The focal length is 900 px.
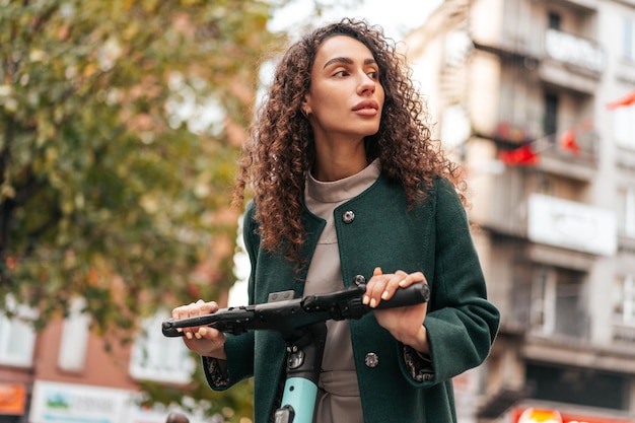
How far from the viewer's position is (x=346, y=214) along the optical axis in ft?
6.87

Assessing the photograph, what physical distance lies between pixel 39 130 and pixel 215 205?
344 centimetres

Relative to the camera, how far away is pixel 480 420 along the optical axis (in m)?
21.8

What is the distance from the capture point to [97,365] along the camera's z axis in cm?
2031

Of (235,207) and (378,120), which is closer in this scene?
(378,120)

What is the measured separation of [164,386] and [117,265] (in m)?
1.43

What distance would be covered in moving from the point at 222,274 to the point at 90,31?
3869 mm

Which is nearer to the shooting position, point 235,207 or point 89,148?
point 235,207

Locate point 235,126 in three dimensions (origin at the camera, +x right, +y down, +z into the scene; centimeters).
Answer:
(-109, -114, 1202)

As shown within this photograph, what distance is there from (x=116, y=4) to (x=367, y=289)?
678 centimetres

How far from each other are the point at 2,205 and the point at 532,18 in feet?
60.0

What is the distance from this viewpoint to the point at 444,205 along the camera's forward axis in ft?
6.81

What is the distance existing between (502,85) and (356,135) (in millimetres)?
21988

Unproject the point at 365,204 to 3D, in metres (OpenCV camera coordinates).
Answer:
(0.11, -0.02, 2.10)

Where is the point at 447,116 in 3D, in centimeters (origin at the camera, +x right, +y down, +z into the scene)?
(338, -247, 2341)

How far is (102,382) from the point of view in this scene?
2025 centimetres

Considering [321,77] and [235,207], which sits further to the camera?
[235,207]

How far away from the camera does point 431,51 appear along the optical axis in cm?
2319

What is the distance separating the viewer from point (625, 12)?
24.5 metres

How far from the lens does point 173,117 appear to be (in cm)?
1088

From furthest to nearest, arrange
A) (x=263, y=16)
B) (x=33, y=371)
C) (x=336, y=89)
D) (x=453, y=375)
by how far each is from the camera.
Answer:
(x=33, y=371), (x=263, y=16), (x=336, y=89), (x=453, y=375)

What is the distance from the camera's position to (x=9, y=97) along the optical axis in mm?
7348

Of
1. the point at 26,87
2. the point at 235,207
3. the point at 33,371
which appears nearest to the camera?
the point at 235,207
